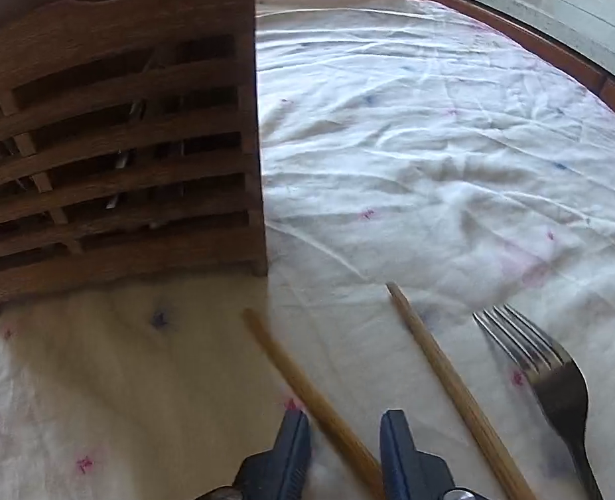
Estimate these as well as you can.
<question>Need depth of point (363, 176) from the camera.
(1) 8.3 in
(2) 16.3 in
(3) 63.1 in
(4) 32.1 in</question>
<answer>1</answer>
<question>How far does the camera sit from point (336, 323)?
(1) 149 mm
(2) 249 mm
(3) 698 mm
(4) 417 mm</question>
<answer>1</answer>
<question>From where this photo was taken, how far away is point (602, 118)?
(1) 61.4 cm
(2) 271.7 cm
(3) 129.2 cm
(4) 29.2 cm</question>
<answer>4</answer>
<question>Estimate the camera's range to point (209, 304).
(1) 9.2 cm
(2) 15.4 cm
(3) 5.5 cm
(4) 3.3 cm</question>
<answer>2</answer>
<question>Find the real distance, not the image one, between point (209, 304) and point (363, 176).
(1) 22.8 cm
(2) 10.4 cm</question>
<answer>2</answer>
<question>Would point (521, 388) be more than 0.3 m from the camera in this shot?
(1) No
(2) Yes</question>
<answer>1</answer>
